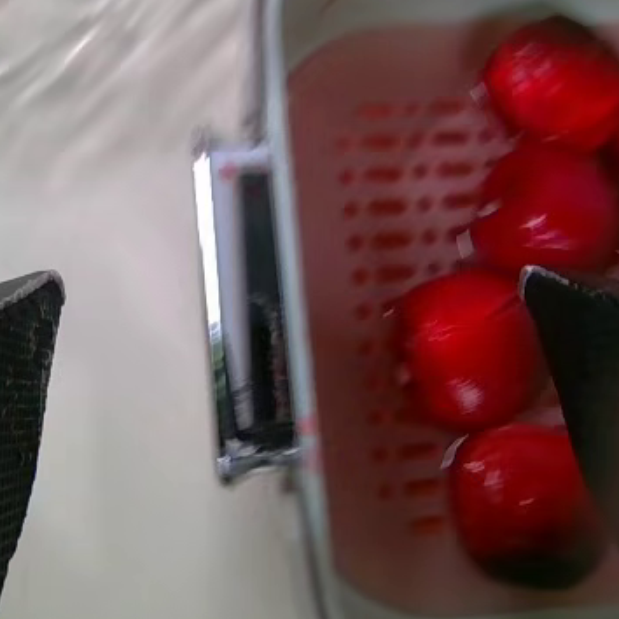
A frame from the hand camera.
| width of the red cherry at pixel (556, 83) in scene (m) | 0.030 |
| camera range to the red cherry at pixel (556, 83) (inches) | 5.6 |
